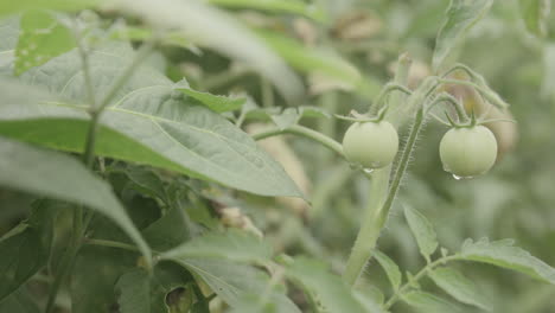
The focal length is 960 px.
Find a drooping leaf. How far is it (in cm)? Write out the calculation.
Pixel: (224, 248)
Edges: (161, 255), (270, 247)
Apparent span = √((270 - 161)² + (255 - 247)²) = 109 px
Real span ≈ 4.0 cm
Depth = focal length × real span / apparent span = 960 × 4.0 / 109 = 35.2 cm
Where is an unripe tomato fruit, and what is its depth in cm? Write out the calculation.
Pixel: (370, 144)
Edges: (343, 145), (397, 142)
Apparent span = √((397 - 343)² + (145 - 142)²) = 54 px
Real span ≈ 2.4 cm
Depth = focal length × real span / apparent span = 960 × 2.4 / 54 = 42.7 cm
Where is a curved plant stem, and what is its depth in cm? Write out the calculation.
Pixel: (376, 191)
Edges: (352, 283), (407, 56)
Apparent span = √((407 - 352)² + (283 - 56)²) = 234 px
Real span ≈ 10.5 cm
Depth = focal length × real span / apparent span = 960 × 10.5 / 234 = 43.1 cm
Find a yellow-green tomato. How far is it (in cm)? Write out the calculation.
Pixel: (469, 151)
Edges: (440, 157), (496, 145)
Apparent span = √((496 - 440)² + (157 - 145)²) = 57 px
Real span ≈ 2.5 cm
Depth = focal length × real span / apparent span = 960 × 2.5 / 57 = 42.1 cm
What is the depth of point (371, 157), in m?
0.416
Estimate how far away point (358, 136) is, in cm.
41.8
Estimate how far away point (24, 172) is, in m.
0.320
